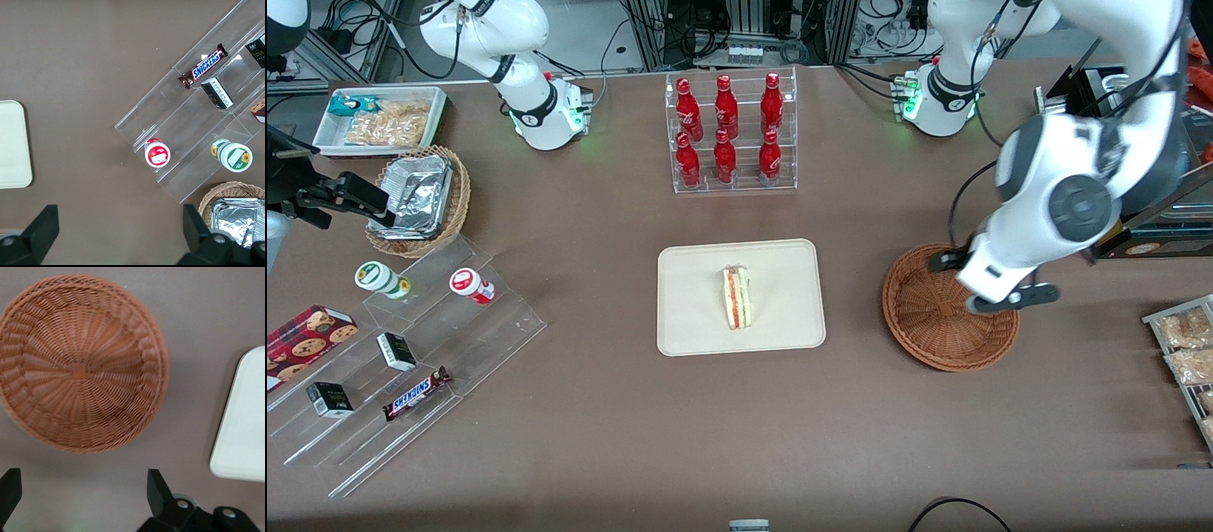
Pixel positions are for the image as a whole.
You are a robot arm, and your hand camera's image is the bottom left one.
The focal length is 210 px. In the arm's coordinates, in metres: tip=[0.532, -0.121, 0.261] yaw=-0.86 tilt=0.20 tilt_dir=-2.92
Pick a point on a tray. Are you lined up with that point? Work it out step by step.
Tray: pixel (249, 422)
Where the gripper would land: (107, 385)
Gap right in the picture ~ 0.274 m
Gap up in the picture ~ -0.071 m
Picture right, in the arm's axes = (cos(yaw), sin(yaw)) = (cos(-0.86), sin(-0.86)) = (0.652, -0.758)
Picture up, in the arm's axes = (-sin(yaw), cos(yaw)) = (0.758, 0.652)
Move = gap right * picture right + gap up * picture up = 0.274 * (0.652, -0.758) + (-0.071) * (0.758, 0.652) = (0.125, -0.254) m
New position = tip + move = (0.532, -0.121) + (0.125, -0.254) = (0.657, -0.375) m
Distance to move = sqrt(0.125**2 + (-0.254)**2) = 0.283 m
Lined up (within 0.02 m)? 0.283 >= 0.02, so no
